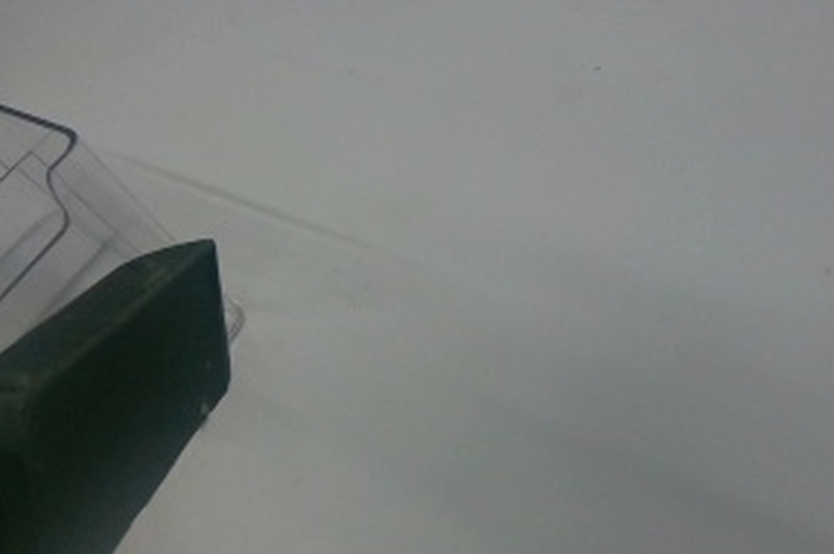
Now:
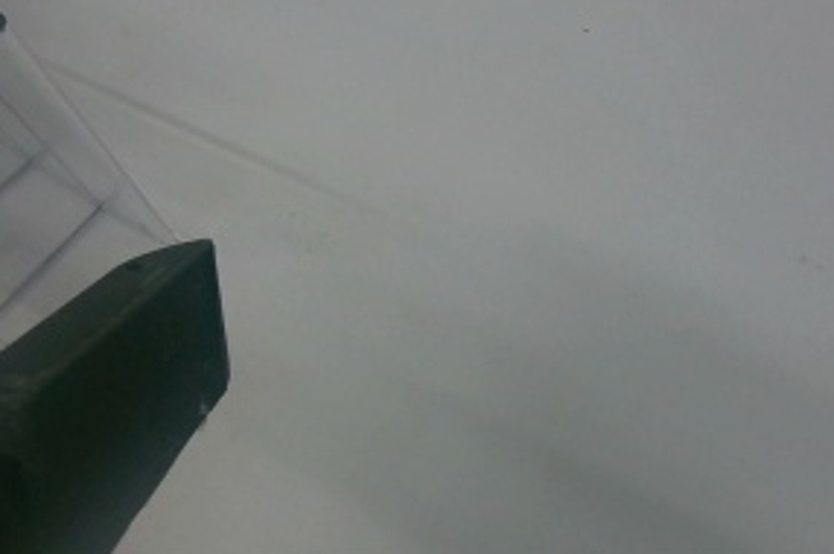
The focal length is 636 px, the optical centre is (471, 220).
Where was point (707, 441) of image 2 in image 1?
[740, 458]
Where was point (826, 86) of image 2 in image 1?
out of view
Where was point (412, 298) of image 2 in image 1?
[447, 341]
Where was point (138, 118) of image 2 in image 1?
[195, 198]
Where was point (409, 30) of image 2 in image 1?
[430, 90]
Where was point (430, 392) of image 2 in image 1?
[469, 428]
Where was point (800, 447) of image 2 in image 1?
out of view
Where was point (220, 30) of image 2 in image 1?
[261, 110]
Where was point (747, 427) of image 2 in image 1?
[780, 441]
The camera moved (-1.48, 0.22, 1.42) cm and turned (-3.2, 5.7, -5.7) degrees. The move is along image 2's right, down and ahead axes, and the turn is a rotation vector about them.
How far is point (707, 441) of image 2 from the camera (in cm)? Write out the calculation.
In image 1: (740, 458)
Lens distortion: small
Without the rotation = (740, 458) rotated by (3.2, -5.7, 5.7) degrees = (642, 432)
Shift in x = 642 − 707 = -65 px
Pixels from centre = 642 − 471 = 171 px
Depth = (focal length × move right − pixels from centre × move ahead) ÷ shift = (636 × (-1.48) − 171 × 1.42) ÷ (-65) = (-941.28 − 242.82) ÷ (-65) = -1184.1 ÷ (-65) = 18.2 cm
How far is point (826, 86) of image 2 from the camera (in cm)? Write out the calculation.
In image 1: out of view, so can't triangulate
Estimated depth ≈ 25.4 cm
